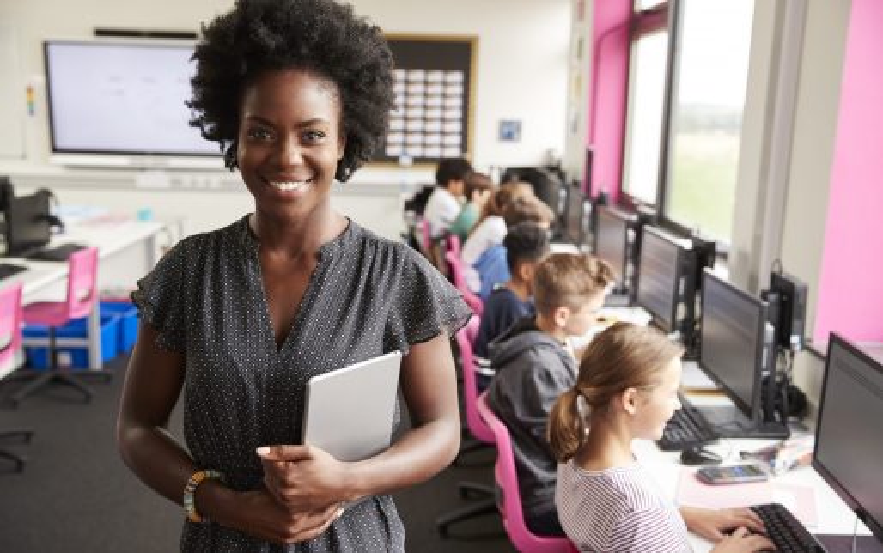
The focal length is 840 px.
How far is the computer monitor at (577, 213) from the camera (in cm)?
510.9
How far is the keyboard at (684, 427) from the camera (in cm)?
237.3
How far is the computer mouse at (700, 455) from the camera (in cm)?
222.5
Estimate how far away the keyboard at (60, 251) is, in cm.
453.1
